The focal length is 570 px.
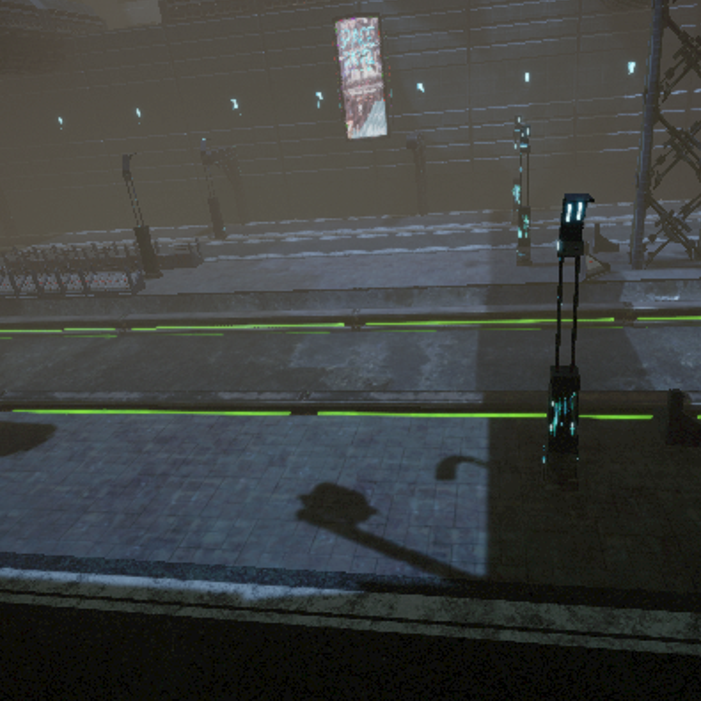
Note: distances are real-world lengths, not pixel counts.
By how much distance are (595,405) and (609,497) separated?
4.18 meters

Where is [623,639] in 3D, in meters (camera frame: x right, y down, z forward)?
(3.86, 4.07, 7.68)

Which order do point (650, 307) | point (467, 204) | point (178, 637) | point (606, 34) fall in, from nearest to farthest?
point (178, 637), point (650, 307), point (606, 34), point (467, 204)

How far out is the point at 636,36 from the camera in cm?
2938

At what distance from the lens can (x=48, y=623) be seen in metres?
9.49

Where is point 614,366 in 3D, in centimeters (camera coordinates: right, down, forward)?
(827, 51, 1708)

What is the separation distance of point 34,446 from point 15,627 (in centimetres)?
616

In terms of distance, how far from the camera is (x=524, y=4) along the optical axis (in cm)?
3005

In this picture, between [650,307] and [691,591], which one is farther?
[650,307]

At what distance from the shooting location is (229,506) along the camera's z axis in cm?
1158

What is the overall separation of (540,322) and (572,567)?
41.8 feet

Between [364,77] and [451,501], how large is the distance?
29.8 meters

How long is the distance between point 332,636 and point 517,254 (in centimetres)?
1884

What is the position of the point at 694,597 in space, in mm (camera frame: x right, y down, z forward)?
(5177, 3710, 8114)

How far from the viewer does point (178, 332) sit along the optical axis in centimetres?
2391

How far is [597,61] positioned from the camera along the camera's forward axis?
3048 centimetres

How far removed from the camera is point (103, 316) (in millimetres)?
24909

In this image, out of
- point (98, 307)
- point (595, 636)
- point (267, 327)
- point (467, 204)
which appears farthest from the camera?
point (467, 204)

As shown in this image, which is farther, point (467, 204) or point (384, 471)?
point (467, 204)

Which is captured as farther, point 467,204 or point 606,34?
point 467,204

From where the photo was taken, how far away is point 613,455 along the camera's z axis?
1142cm

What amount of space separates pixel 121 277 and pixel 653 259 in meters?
23.3

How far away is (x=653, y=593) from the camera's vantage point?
27.2 ft
